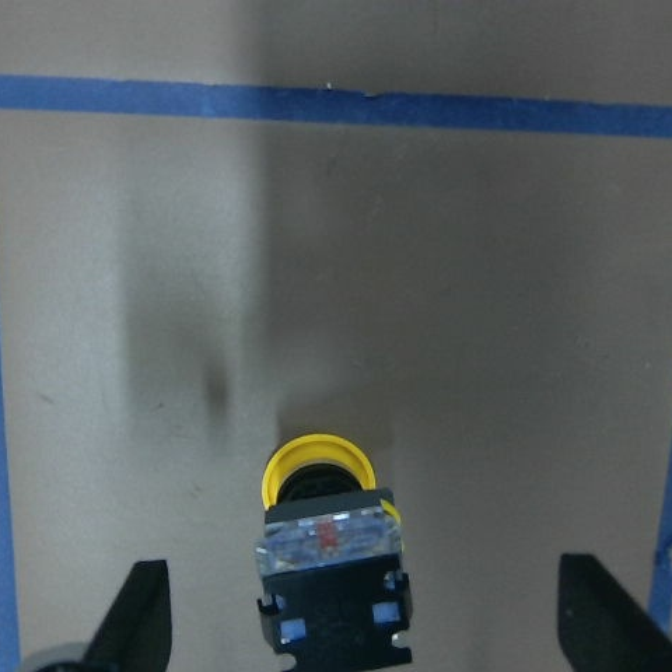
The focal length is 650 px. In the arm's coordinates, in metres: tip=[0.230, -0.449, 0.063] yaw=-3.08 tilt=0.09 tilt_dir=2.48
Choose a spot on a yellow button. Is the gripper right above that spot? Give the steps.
Yellow button: pixel (326, 559)
Going straight down, the gripper lands at: (359, 571)
Error right in the image ≈ -0.009 m
Error up in the image ≈ 0.006 m
Image right, in the arm's axes = (cos(yaw), sin(yaw)) = (cos(-3.08), sin(-3.08)) = (-0.998, -0.062)
Image up, in the arm's axes = (-sin(yaw), cos(yaw)) = (0.062, -0.998)
Move = error right · image right + error up · image up = -0.009 · (-0.998, -0.062) + 0.006 · (0.062, -0.998) = (0.009, -0.005) m
New position = tip + move = (0.230, -0.449) + (0.009, -0.005) = (0.239, -0.454) m
Length of the move = √(0.009² + (-0.005)²) = 0.010 m
Lined up (within 0.02 m)? 0.010 < 0.02, so yes
